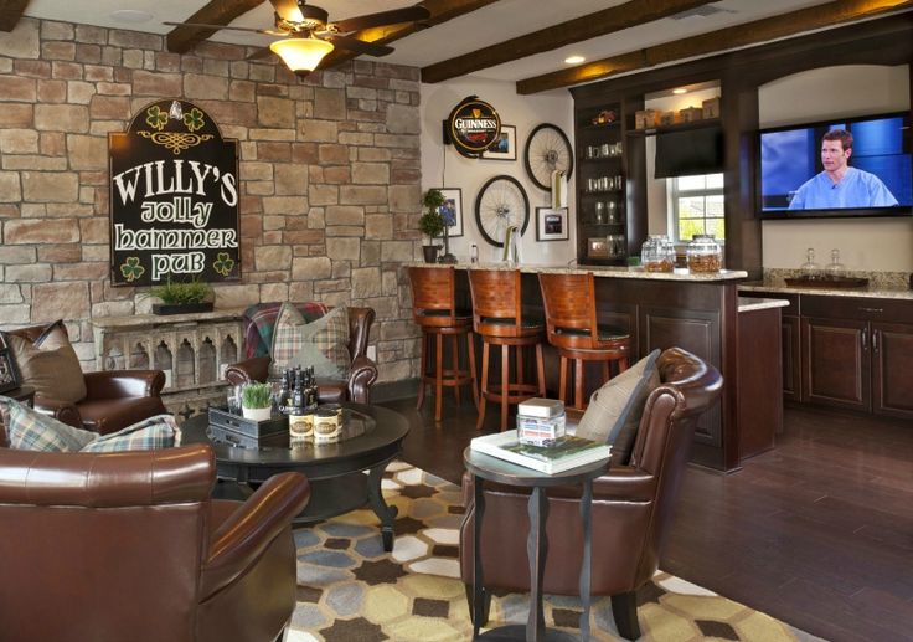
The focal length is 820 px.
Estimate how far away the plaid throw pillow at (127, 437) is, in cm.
207.2
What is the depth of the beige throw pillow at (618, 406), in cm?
270.5
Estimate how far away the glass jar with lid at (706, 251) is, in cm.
472.7
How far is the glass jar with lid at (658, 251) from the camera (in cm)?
505.9
